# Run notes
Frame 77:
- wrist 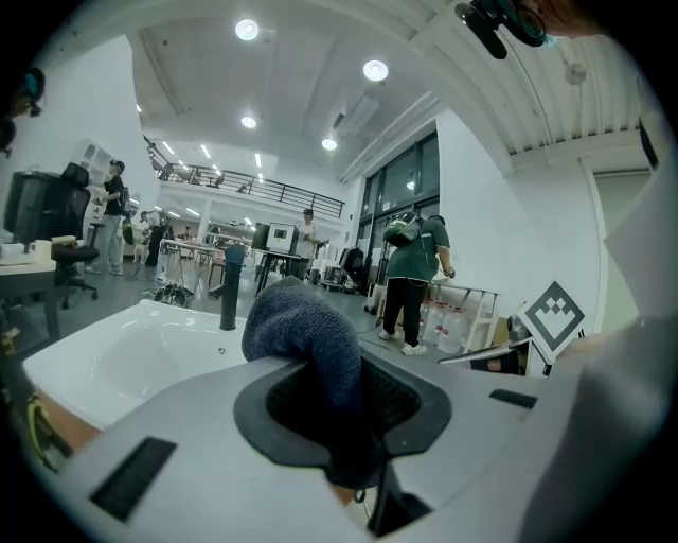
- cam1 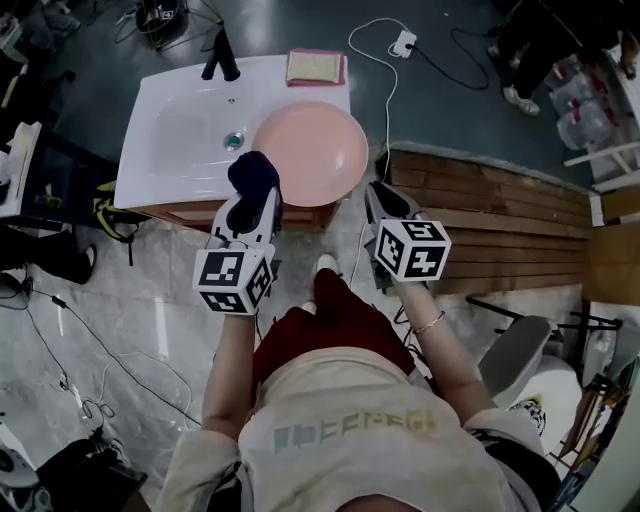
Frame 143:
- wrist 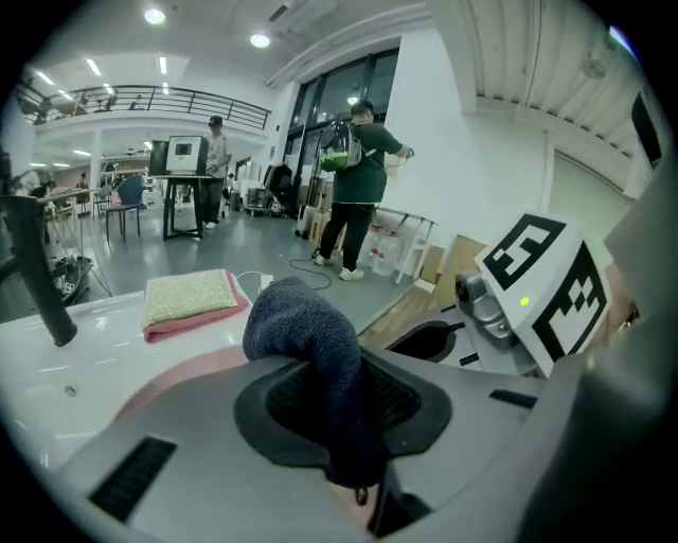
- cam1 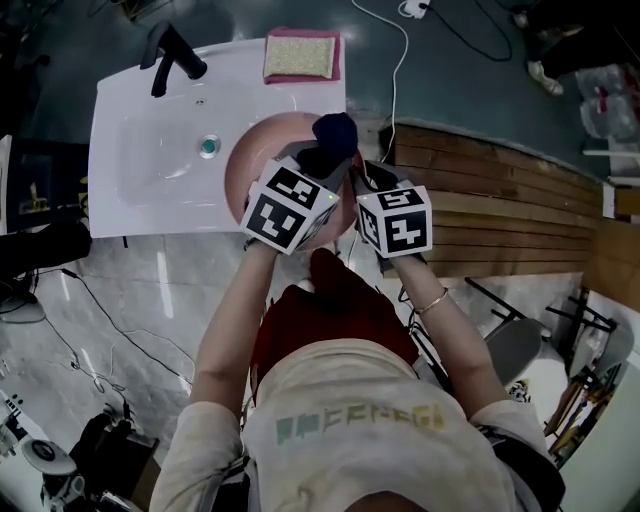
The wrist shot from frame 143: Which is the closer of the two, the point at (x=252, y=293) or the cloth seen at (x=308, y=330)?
the cloth seen at (x=308, y=330)
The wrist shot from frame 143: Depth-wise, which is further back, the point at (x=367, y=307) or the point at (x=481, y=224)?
the point at (x=481, y=224)
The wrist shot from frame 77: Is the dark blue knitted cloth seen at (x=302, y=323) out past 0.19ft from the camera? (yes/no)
yes
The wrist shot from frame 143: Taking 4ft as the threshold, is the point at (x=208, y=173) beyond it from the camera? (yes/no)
yes
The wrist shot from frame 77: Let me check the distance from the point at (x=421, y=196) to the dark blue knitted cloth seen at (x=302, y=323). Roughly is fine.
about 13ft
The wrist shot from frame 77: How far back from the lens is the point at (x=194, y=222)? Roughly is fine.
about 13ft
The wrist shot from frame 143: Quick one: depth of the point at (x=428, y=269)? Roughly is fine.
about 7ft
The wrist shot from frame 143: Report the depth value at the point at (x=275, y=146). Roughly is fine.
about 13ft
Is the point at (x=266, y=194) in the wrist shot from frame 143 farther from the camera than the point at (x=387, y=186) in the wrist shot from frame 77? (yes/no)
no
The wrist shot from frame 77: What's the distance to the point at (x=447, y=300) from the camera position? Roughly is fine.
about 6ft
